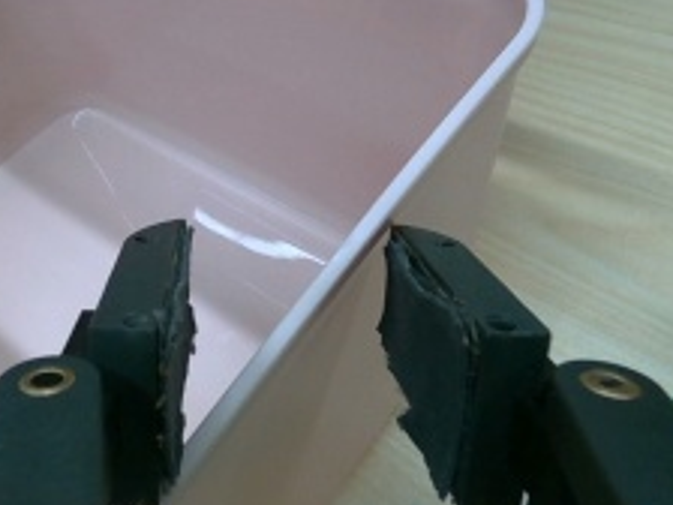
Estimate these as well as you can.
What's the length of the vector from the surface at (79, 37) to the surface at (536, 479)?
Roughly 10.0 inches in a straight line.
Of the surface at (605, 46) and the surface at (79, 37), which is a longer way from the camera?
The surface at (605, 46) is the farther one.
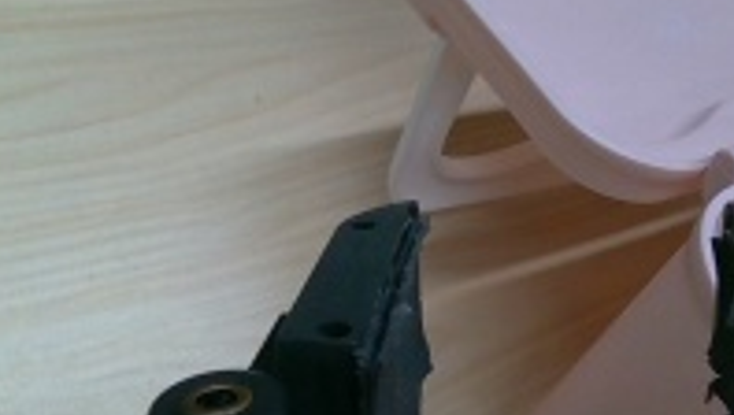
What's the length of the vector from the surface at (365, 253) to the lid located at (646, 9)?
Roughly 9.1 inches in a straight line.
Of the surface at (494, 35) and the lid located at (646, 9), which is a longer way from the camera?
The lid located at (646, 9) is the farther one.
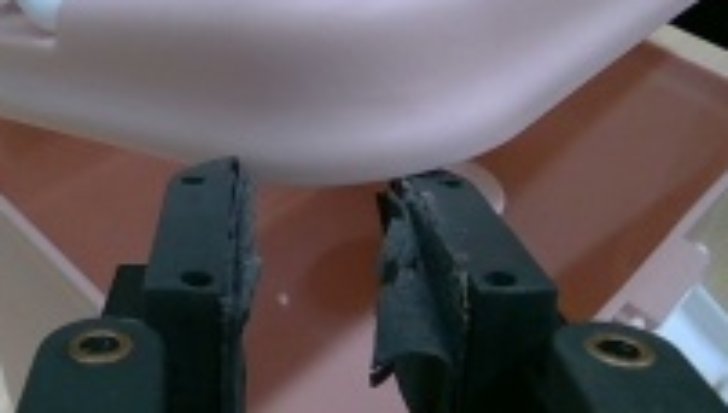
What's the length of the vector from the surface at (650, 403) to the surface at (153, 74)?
Roughly 3.6 inches in a straight line.
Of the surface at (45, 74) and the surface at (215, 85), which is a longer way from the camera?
The surface at (45, 74) is the farther one.
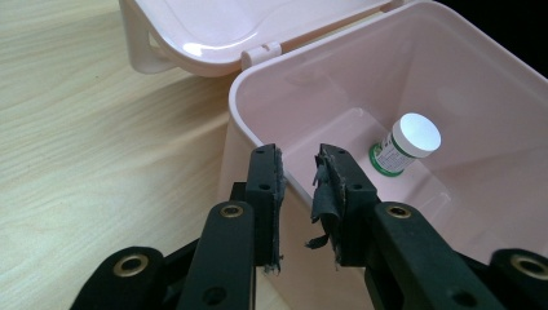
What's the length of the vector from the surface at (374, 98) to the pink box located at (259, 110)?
Roughly 7.1 inches in a straight line.
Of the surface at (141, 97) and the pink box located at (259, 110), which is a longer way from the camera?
The surface at (141, 97) is the farther one.
